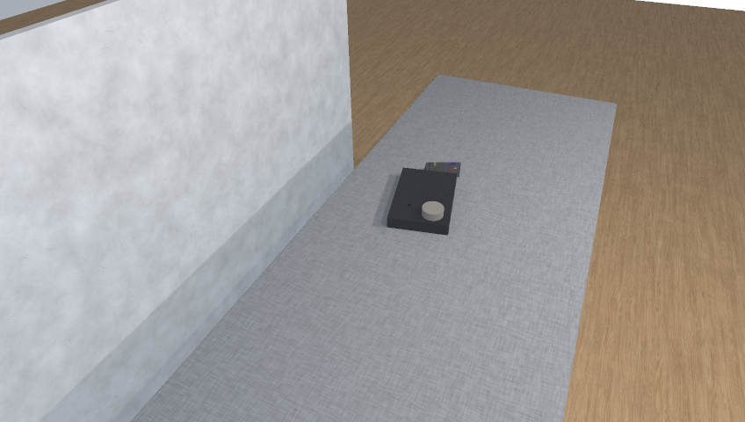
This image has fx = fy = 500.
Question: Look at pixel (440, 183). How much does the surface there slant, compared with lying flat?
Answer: about 0°

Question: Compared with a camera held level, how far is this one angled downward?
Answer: about 38°

